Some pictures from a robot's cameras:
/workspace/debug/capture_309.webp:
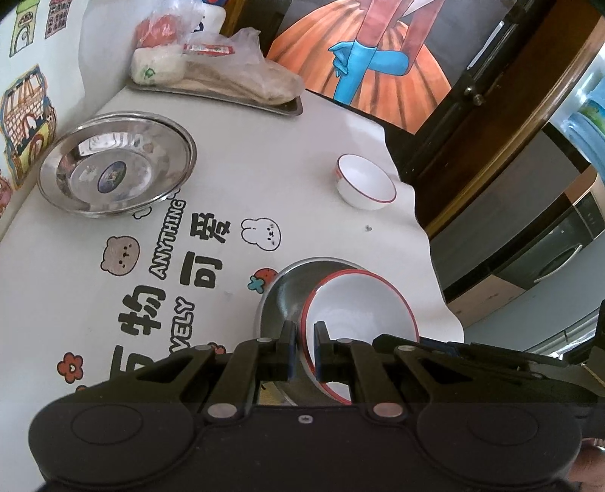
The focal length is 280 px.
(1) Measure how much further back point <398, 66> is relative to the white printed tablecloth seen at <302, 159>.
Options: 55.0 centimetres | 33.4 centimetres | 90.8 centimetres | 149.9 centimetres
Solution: 33.4 centimetres
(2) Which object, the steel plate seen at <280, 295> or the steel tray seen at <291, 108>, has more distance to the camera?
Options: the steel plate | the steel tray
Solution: the steel tray
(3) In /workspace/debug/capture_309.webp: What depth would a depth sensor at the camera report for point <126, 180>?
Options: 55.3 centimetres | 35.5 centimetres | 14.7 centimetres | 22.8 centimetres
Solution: 22.8 centimetres
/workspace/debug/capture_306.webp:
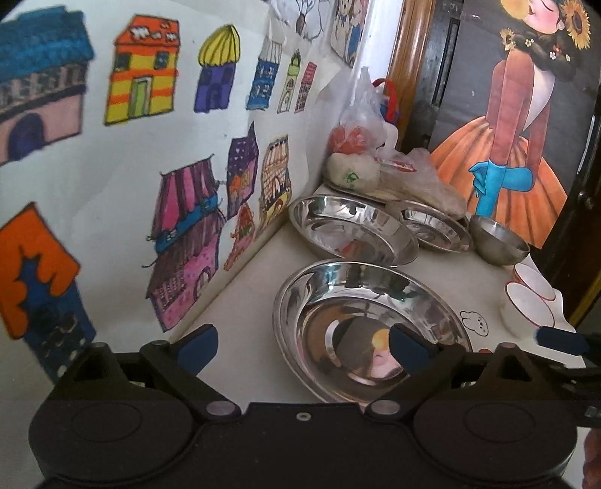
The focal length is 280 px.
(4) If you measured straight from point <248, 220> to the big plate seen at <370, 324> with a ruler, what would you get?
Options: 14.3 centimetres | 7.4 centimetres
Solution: 14.3 centimetres
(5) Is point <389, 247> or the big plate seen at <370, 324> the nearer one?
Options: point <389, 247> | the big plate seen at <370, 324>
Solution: the big plate seen at <370, 324>
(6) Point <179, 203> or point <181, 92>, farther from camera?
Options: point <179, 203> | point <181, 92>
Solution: point <179, 203>
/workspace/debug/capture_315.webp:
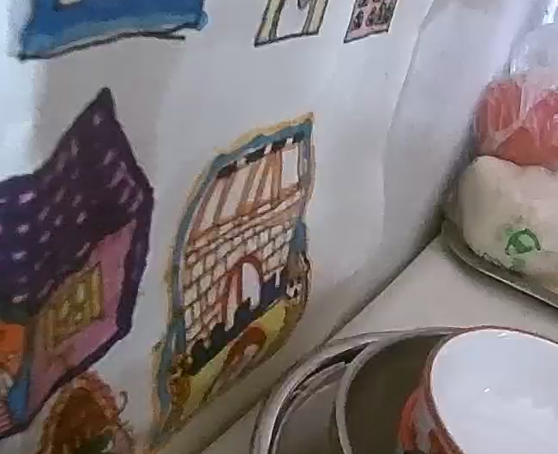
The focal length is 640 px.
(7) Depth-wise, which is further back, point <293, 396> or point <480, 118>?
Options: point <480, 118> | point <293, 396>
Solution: point <480, 118>
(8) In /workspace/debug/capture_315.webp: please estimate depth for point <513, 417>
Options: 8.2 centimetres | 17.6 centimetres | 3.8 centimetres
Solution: 17.6 centimetres
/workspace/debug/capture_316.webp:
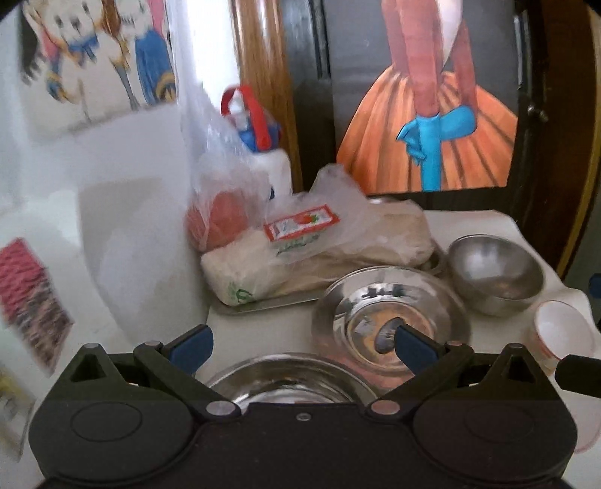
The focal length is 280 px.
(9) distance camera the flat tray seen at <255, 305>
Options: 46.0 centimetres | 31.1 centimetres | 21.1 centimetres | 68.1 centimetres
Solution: 31.1 centimetres
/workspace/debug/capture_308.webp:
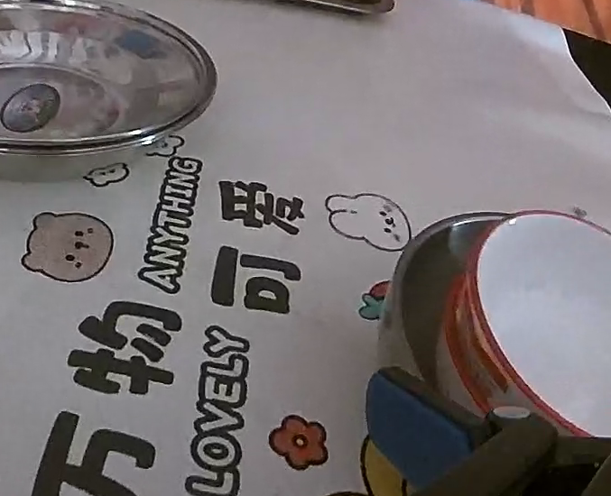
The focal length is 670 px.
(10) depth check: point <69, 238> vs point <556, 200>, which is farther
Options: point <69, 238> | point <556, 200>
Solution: point <556, 200>
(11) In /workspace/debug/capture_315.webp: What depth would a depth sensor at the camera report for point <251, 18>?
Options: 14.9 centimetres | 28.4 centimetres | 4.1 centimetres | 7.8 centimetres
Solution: 14.9 centimetres
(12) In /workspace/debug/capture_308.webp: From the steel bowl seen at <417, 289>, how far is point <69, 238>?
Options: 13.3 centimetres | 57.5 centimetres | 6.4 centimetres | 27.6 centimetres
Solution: 13.3 centimetres
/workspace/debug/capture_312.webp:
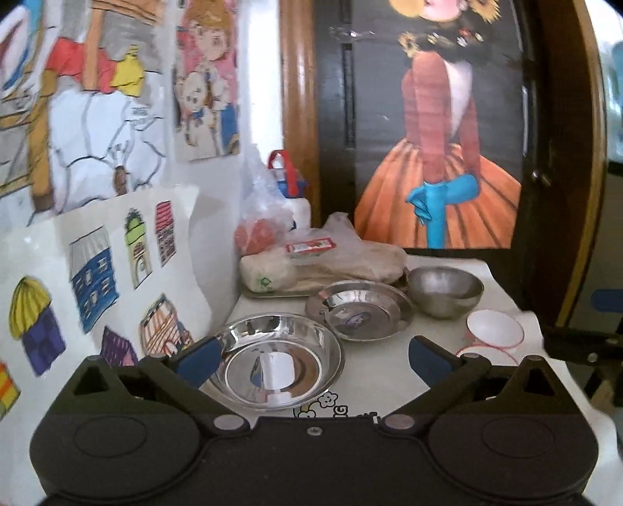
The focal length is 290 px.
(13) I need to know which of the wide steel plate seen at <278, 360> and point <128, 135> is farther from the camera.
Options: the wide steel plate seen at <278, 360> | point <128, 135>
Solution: the wide steel plate seen at <278, 360>
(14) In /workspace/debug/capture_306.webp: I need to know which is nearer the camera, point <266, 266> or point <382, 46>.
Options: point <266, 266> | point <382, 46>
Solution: point <266, 266>
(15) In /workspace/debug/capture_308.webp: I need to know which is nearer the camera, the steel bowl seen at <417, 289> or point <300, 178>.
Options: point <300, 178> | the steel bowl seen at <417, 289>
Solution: the steel bowl seen at <417, 289>
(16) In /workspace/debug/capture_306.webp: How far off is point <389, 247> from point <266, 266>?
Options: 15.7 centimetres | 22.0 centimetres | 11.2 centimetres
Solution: 15.7 centimetres
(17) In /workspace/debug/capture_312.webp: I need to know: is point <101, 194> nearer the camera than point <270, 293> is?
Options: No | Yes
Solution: Yes
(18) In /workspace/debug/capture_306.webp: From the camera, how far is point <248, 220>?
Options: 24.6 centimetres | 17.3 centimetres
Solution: 24.6 centimetres
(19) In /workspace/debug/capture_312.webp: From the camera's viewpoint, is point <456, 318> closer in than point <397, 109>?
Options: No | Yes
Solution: Yes
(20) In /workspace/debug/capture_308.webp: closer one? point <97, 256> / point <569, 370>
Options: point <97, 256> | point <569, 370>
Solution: point <569, 370>
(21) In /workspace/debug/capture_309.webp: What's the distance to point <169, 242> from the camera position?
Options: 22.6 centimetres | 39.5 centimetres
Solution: 22.6 centimetres
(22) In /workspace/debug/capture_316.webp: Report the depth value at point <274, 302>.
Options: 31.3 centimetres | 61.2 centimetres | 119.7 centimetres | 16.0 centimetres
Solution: 31.3 centimetres
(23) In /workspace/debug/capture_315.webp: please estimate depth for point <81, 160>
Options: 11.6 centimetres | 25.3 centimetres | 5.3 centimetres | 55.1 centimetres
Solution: 11.6 centimetres
